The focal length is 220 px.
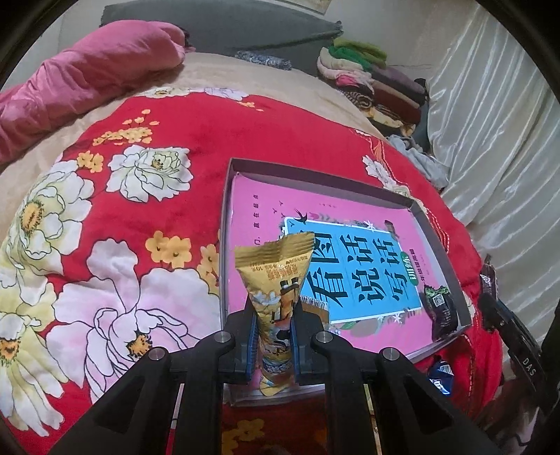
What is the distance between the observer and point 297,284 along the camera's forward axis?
95mm

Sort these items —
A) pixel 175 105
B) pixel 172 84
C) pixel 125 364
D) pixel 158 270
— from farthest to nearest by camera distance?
pixel 172 84 > pixel 175 105 > pixel 158 270 > pixel 125 364

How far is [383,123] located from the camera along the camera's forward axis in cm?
134.1

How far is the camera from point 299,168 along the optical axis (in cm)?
24.7

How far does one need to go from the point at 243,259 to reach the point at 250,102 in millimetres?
485

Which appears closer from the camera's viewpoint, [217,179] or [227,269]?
[227,269]

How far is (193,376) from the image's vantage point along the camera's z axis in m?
0.06

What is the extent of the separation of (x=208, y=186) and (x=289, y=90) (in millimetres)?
719

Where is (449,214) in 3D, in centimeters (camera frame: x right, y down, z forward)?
(41.8, -6.1, 39.7)

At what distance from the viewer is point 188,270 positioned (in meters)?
0.16

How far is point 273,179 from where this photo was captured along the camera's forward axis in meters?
0.25

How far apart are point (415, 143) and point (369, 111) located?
1.570ft

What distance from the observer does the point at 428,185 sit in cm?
48.0

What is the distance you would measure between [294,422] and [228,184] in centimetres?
21.2

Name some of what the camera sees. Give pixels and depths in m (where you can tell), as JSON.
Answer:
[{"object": "red quilt", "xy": [245, 140], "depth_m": 0.311}, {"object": "rumpled pink duvet", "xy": [88, 81]}]

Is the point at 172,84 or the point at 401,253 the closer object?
the point at 401,253

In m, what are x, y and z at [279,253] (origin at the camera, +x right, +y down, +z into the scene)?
(0.002, 0.006, 0.094)

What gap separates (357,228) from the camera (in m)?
0.26
